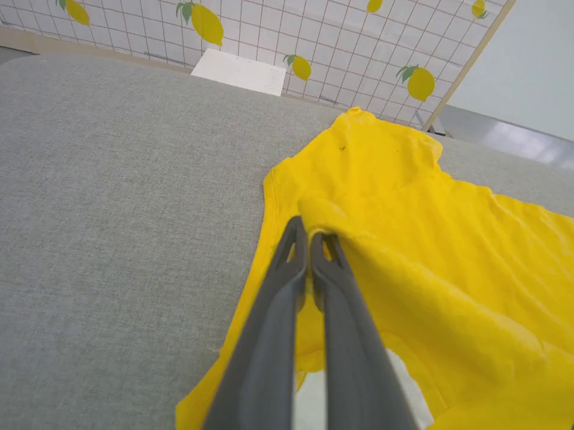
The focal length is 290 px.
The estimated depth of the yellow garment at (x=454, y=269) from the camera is 23.3 cm.
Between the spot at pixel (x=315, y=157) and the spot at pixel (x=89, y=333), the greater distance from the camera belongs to the spot at pixel (x=315, y=157).
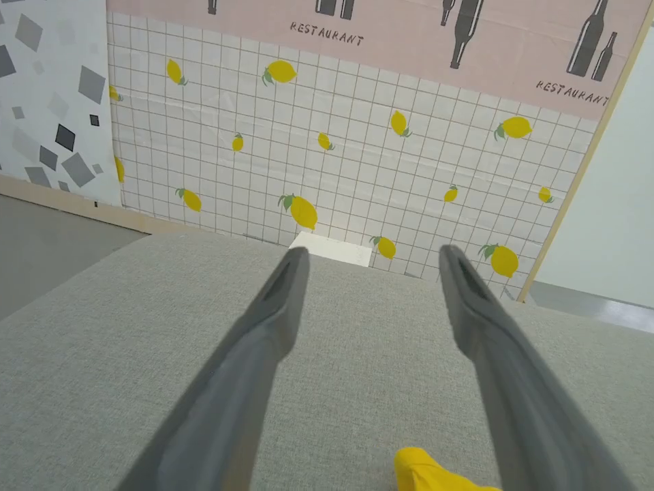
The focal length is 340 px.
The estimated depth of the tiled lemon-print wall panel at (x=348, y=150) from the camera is 87.7 cm.
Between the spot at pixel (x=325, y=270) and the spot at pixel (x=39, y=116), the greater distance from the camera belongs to the spot at pixel (x=39, y=116).
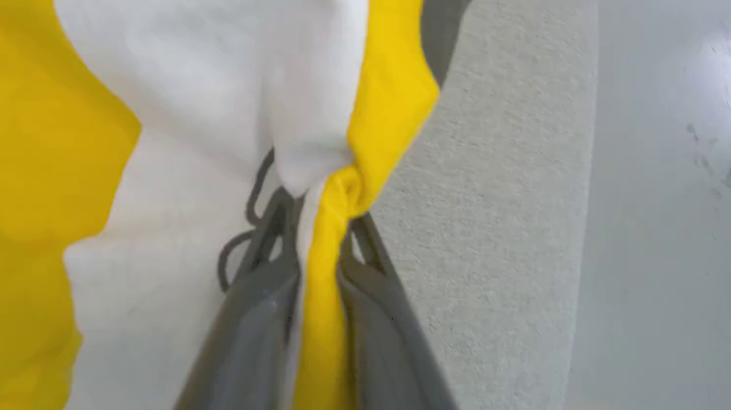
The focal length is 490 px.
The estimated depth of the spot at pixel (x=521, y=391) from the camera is 25.8 cm.
